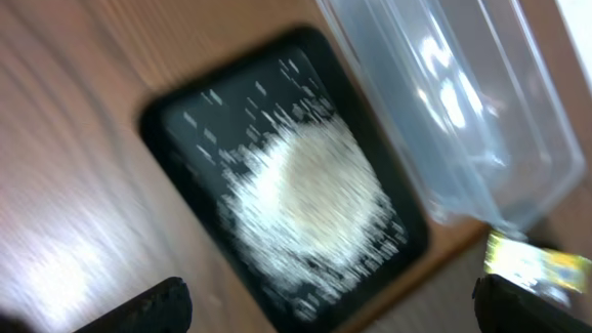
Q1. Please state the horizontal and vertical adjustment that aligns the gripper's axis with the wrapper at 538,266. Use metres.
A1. right: 0.258 and down: 0.210

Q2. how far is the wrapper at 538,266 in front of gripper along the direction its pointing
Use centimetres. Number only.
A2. 24.8

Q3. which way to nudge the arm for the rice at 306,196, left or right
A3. left

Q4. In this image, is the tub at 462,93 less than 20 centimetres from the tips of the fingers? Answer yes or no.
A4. no

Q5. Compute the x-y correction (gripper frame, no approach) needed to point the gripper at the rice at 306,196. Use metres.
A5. left: 0.024 and down: 0.100

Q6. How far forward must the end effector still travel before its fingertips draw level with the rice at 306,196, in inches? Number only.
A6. 9.1

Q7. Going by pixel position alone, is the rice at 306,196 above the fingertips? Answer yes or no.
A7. yes

